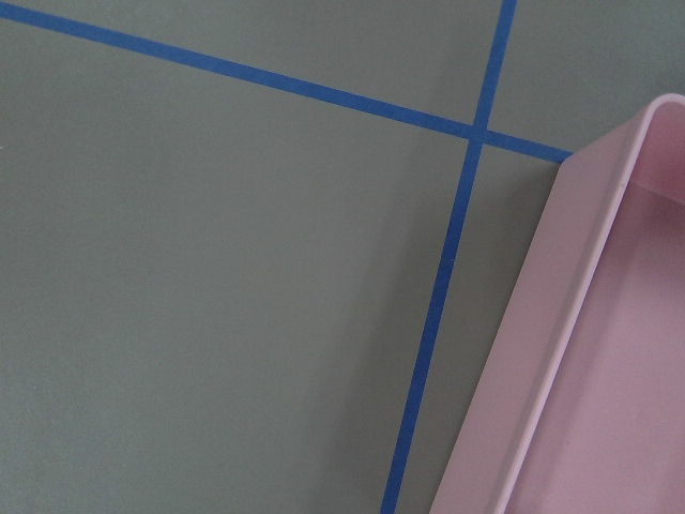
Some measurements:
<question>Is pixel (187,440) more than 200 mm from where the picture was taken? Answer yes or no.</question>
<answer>yes</answer>
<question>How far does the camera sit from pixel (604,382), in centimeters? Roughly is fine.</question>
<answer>The camera is 35 cm from pixel (604,382).</answer>
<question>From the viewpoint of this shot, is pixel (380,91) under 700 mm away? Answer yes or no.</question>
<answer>yes</answer>
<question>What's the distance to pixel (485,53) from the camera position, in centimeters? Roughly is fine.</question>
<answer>35 cm from the camera.</answer>
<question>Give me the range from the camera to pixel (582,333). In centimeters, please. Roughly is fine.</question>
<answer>Close to 35 cm.</answer>
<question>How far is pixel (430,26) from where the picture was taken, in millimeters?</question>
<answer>Close to 345 mm.</answer>
